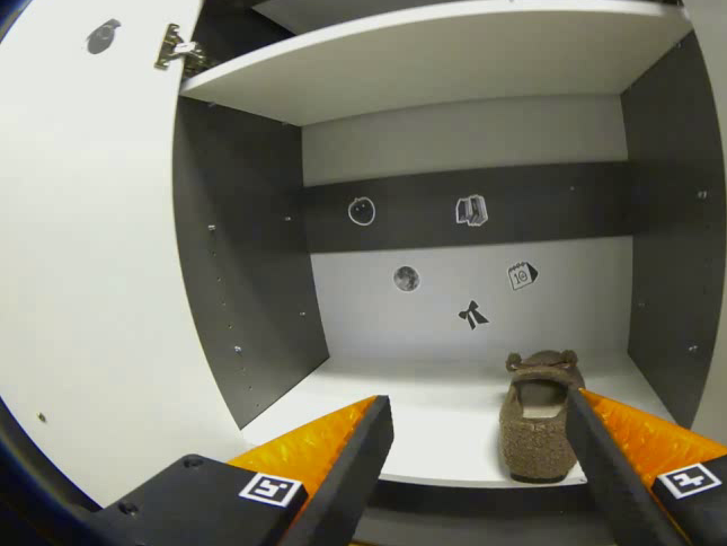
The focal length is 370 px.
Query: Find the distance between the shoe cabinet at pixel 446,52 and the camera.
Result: 27.3cm
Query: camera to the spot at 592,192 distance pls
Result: 42.1cm
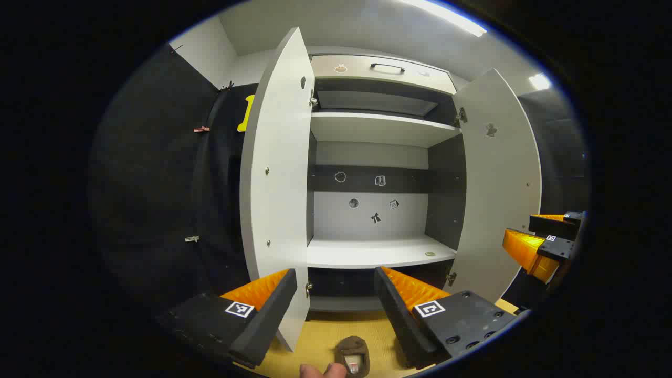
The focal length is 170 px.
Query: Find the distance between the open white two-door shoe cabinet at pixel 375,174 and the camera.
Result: 67.6cm
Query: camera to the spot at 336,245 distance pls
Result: 54.9cm
